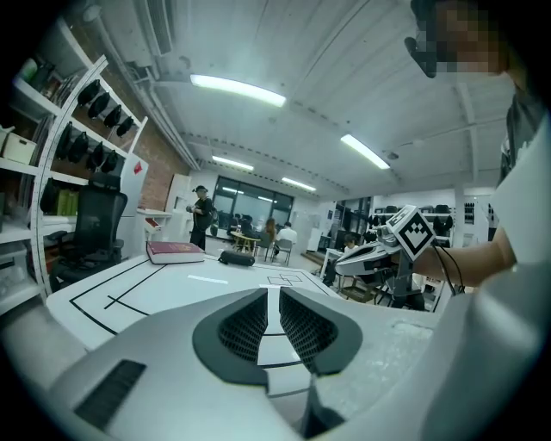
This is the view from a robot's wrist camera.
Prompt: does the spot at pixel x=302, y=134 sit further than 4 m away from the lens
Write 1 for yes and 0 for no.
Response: 0

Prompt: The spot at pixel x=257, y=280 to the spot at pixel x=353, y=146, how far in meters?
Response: ~2.3 m

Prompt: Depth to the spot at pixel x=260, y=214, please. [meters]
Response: ~5.1 m

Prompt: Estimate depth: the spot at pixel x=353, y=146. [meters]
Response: ~1.8 m

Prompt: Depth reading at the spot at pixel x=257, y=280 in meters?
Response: ~0.5 m

